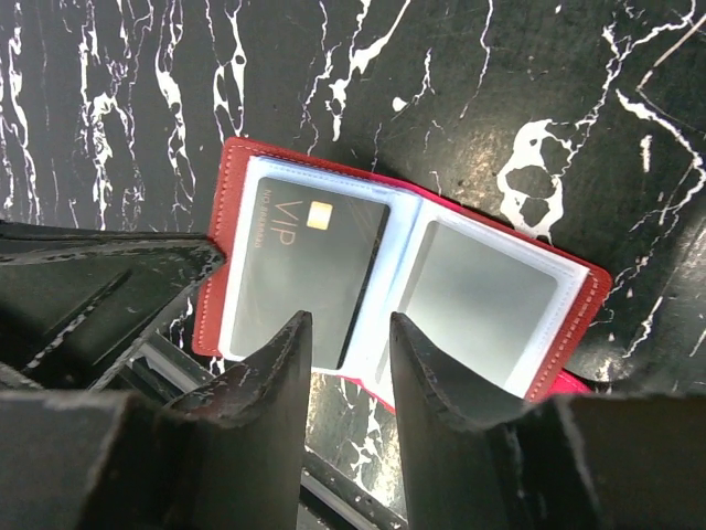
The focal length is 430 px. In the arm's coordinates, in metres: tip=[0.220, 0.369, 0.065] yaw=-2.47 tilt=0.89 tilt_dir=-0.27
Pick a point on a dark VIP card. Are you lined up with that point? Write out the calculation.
Dark VIP card: pixel (314, 237)
Where the gripper would land if lowered straight down: (413, 298)
Offset right in the picture ≈ -0.031 m
Offset up in the picture ≈ 0.027 m
Picture right, in the arm's axes = (cos(yaw), sin(yaw)) = (cos(-2.47), sin(-2.47)) = (-0.783, -0.622)
Picture up, in the arm's axes = (-sin(yaw), cos(yaw)) = (0.622, -0.783)
Move = offset right * picture right + offset up * picture up = -0.031 * (-0.783, -0.622) + 0.027 * (0.622, -0.783) = (0.041, -0.002) m
Target = tip + move = (0.220, 0.369) + (0.041, -0.002) = (0.261, 0.367) m
Distance to move = sqrt(0.041^2 + (-0.002)^2) = 0.041 m
Lined up (within 0.02 m)? 0.041 >= 0.02, so no
